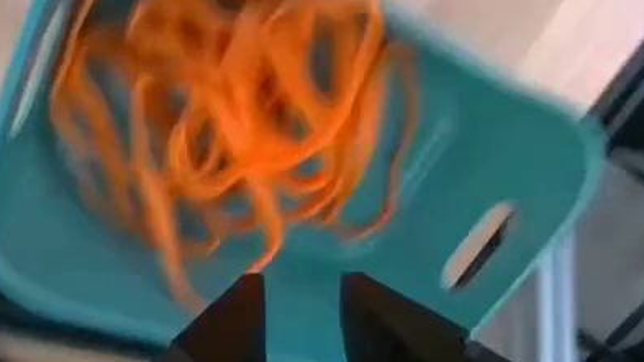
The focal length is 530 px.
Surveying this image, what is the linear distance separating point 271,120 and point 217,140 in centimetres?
1.7

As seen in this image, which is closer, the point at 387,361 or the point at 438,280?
the point at 387,361

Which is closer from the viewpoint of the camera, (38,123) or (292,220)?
(38,123)

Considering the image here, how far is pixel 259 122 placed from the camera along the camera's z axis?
0.502ft

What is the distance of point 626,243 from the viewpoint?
1.62m

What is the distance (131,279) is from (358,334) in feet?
0.26

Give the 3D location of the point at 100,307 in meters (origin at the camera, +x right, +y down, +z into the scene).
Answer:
(-0.057, 0.032, 0.129)

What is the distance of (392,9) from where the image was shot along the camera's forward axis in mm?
182

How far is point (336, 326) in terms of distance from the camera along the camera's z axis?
0.18m

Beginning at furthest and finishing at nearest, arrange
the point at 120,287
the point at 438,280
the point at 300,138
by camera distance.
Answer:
the point at 438,280 > the point at 300,138 > the point at 120,287

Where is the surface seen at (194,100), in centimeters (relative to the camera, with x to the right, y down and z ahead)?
(-3.6, -2.3, 14.8)

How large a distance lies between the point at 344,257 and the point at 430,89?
0.07 metres

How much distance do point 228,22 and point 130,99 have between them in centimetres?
3.6

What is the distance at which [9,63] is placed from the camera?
15.0 centimetres

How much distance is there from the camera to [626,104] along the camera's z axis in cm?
23.5

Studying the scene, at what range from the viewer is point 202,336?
72 millimetres

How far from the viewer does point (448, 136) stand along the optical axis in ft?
0.65

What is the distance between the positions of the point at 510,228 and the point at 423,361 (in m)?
0.12

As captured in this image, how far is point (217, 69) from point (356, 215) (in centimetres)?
8.9

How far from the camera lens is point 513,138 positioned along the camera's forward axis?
0.560ft

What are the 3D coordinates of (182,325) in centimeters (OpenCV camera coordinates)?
(-3.9, 4.0, 14.3)

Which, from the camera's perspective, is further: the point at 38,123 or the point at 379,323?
the point at 38,123

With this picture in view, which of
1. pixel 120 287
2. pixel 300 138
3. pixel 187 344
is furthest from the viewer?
pixel 300 138
